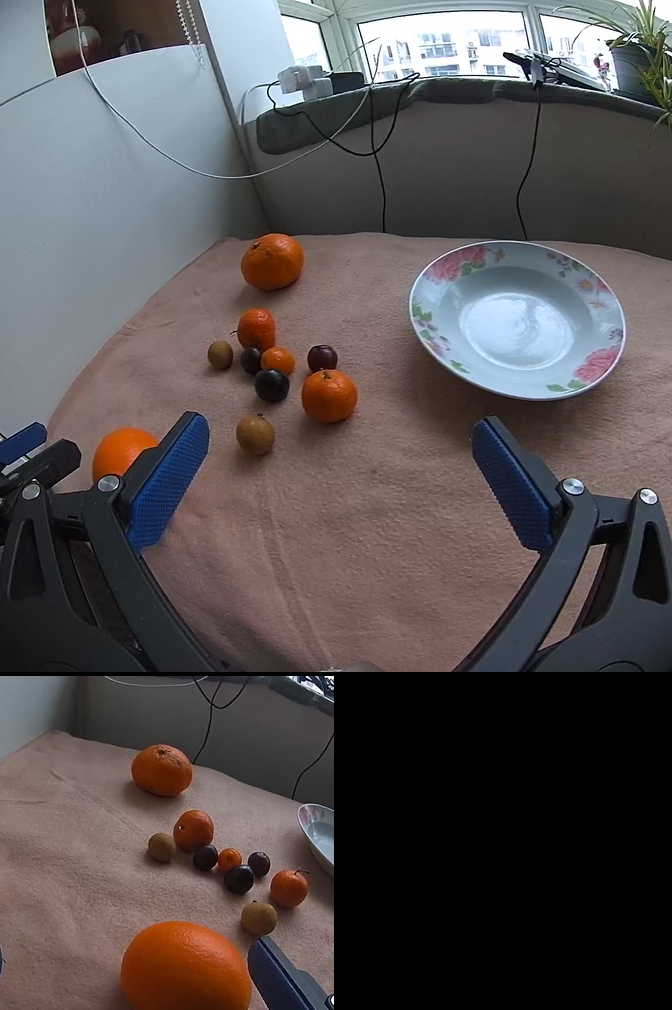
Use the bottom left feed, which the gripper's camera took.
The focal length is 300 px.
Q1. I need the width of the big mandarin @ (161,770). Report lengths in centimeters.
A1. about 7.4 cm

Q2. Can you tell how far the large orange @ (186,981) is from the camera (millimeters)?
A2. about 124 mm

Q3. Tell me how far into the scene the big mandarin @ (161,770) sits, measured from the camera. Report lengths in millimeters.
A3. about 327 mm

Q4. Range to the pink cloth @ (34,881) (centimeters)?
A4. about 22.1 cm

